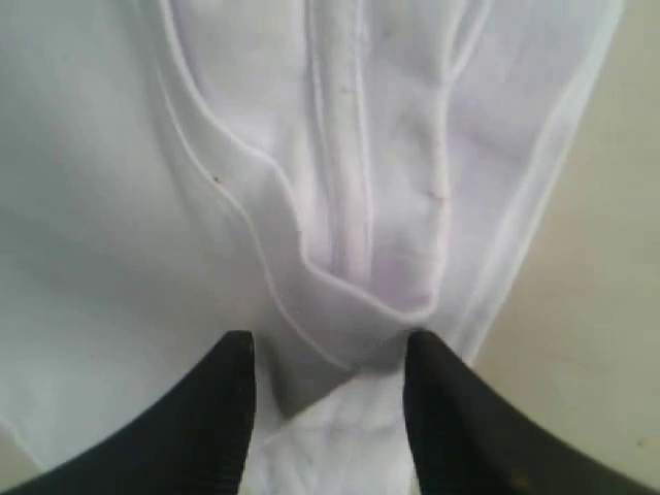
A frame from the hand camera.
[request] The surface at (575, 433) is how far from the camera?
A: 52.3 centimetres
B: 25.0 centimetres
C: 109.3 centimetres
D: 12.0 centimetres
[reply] D: 12.0 centimetres
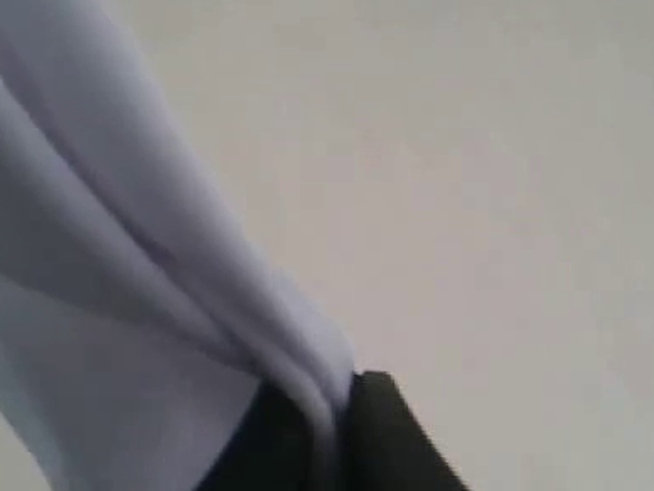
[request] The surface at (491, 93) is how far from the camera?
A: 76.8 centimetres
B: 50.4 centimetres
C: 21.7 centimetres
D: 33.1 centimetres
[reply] B: 50.4 centimetres
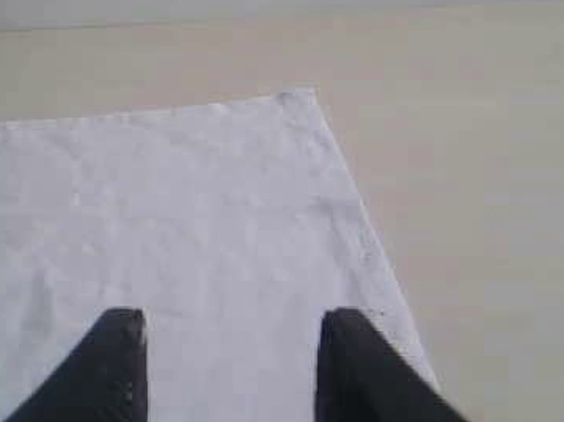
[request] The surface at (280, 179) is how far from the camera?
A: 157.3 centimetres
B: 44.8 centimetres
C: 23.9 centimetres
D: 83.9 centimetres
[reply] B: 44.8 centimetres
